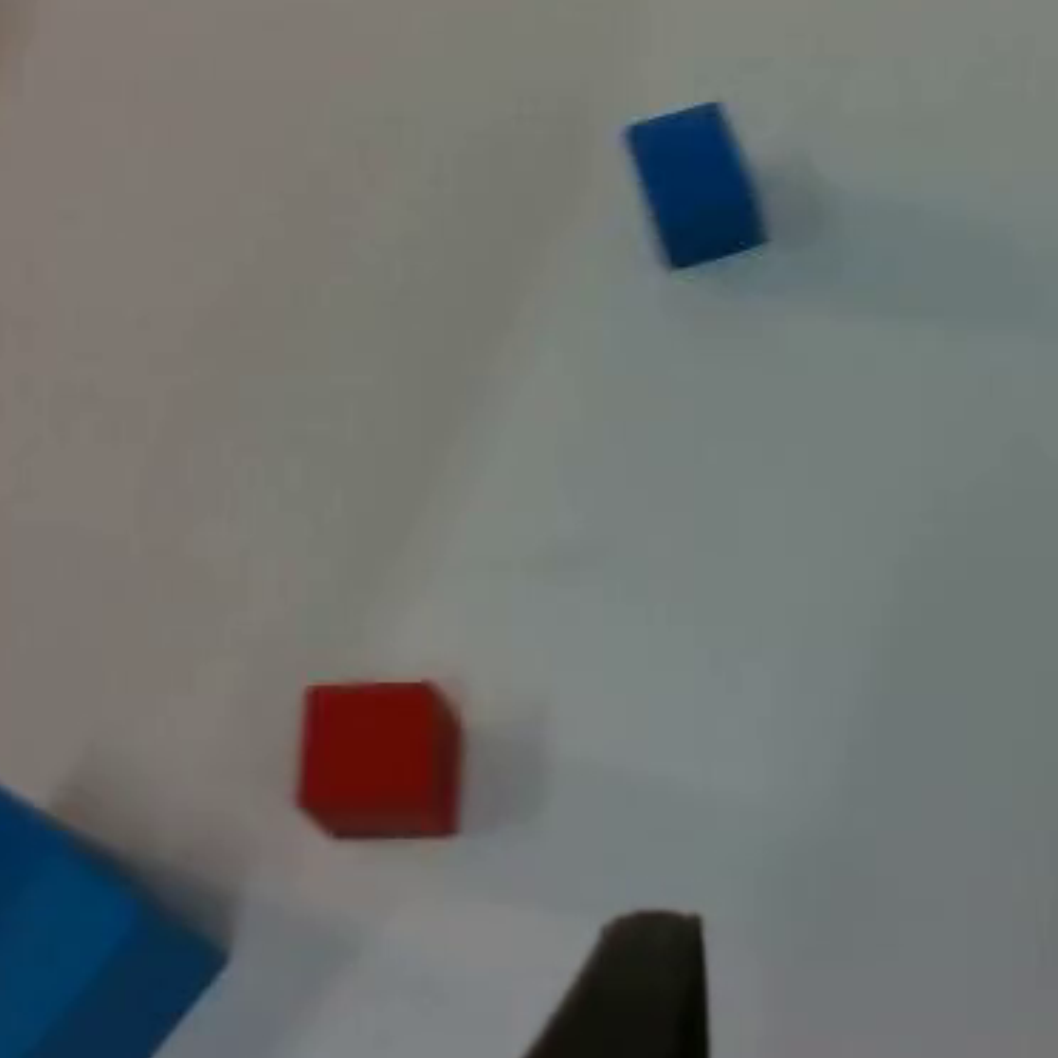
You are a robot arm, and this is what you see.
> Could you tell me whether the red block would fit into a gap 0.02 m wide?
No
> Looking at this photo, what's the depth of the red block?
Approx. 0.382 m
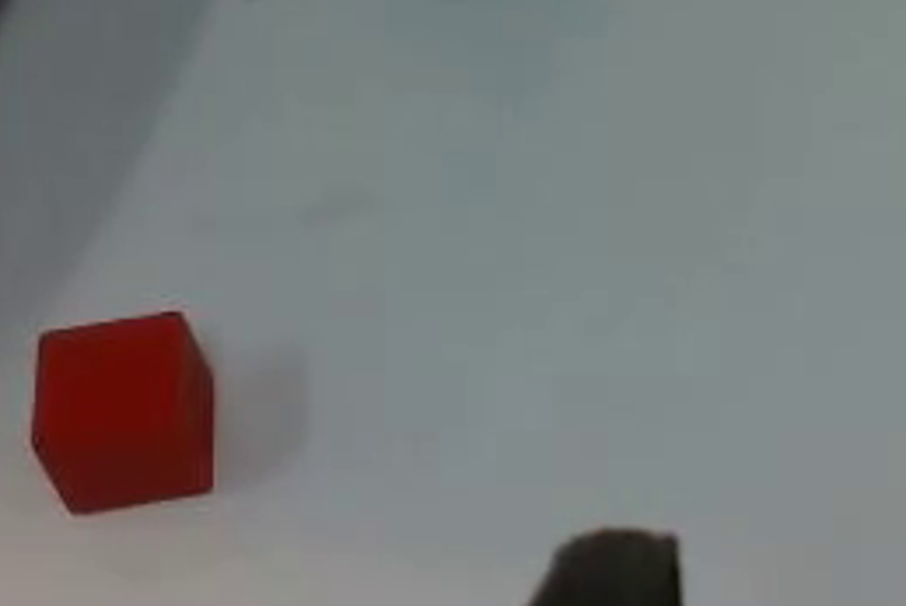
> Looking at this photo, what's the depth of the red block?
Approx. 0.425 m
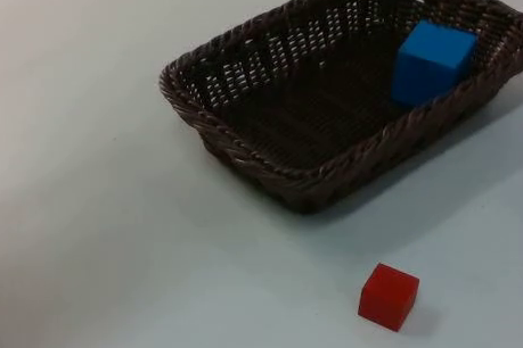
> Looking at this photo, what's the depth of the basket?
Approx. 0.482 m
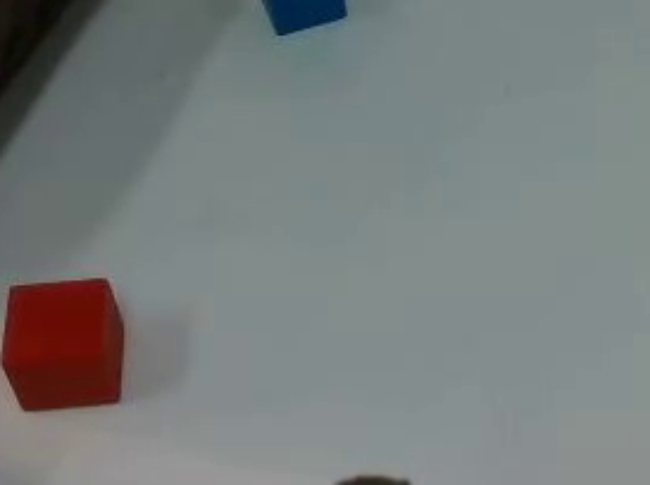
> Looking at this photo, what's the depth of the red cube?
Approx. 0.428 m
